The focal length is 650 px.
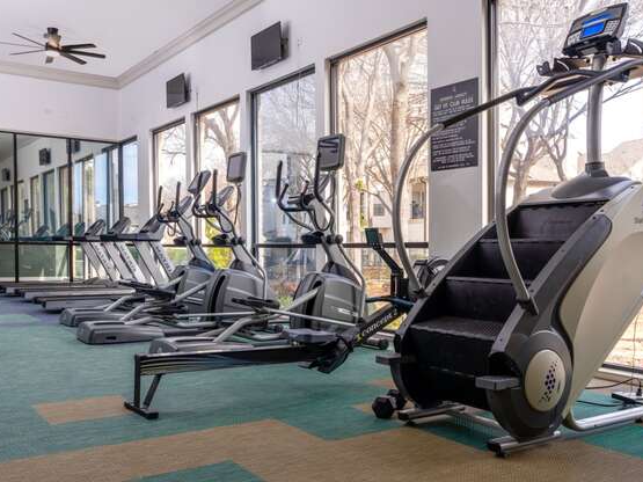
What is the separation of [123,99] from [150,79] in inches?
56.7

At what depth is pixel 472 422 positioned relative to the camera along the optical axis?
3.09 meters

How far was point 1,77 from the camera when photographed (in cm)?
1103

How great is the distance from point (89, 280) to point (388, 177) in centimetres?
670

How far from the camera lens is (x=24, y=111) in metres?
11.3

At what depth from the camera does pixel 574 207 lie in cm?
313

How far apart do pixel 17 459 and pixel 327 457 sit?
1256 mm

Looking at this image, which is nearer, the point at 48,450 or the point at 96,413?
the point at 48,450

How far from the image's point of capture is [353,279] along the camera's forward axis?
5.13 m

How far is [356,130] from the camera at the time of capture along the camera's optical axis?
6.54 meters

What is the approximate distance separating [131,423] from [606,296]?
7.64 ft

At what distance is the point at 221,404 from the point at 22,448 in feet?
3.51

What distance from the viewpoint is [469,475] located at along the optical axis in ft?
8.05

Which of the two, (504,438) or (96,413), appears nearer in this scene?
(504,438)

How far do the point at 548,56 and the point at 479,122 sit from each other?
0.69 m

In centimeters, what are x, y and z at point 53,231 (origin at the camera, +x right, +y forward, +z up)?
(-483, 1179, 18)

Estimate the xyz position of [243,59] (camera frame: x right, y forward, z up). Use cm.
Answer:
(-96, 806, 225)

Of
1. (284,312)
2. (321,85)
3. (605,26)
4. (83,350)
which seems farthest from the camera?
(321,85)

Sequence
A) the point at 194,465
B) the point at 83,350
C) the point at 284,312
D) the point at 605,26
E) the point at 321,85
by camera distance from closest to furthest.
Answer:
the point at 194,465
the point at 605,26
the point at 284,312
the point at 83,350
the point at 321,85

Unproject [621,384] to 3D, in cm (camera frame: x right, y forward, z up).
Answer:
(187, 401, -89)

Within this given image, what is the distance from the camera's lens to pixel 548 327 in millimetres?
2687

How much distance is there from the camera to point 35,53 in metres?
10.4

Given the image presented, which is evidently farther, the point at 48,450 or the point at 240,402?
the point at 240,402
